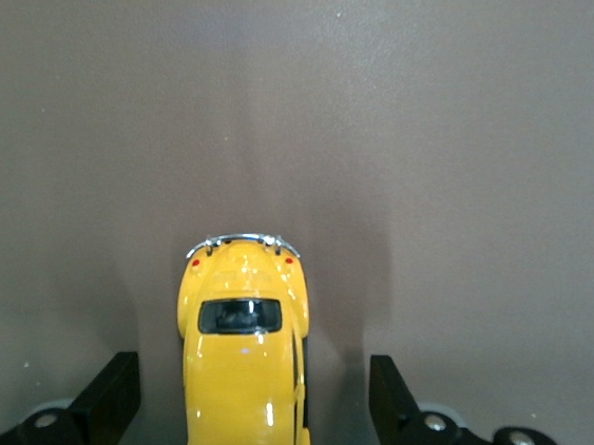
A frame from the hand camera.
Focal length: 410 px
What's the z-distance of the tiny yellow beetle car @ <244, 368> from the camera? It's 12.3 cm away.
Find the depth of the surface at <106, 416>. 12.1 cm from the camera.
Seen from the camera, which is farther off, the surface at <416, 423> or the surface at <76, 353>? The surface at <76, 353> is the more distant one.
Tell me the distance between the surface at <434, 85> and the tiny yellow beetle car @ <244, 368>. Looks like 12.4 cm.
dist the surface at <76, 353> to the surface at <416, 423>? Estimated: 12.9 cm.
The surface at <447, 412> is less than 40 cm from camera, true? Yep
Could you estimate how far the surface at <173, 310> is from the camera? The depth is 16.0 cm.
